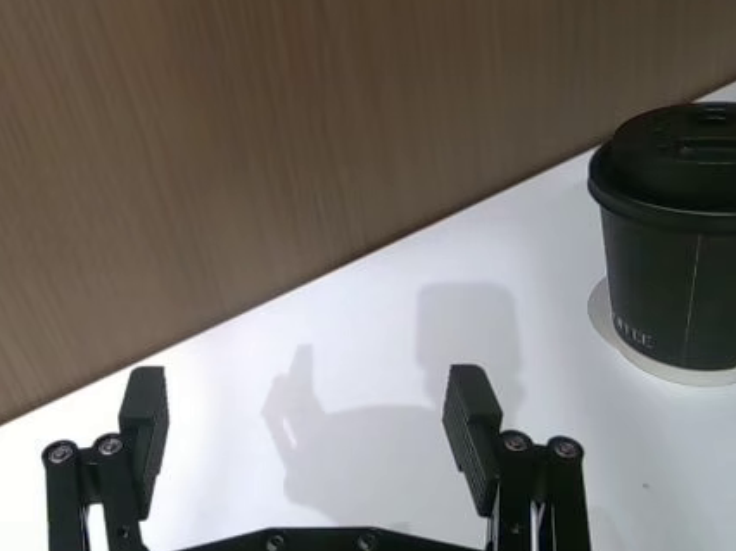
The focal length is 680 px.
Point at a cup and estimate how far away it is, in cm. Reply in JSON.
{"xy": [716, 192], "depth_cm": 24.7}
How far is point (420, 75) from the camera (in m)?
0.42
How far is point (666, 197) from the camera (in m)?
0.26
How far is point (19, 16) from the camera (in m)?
0.31
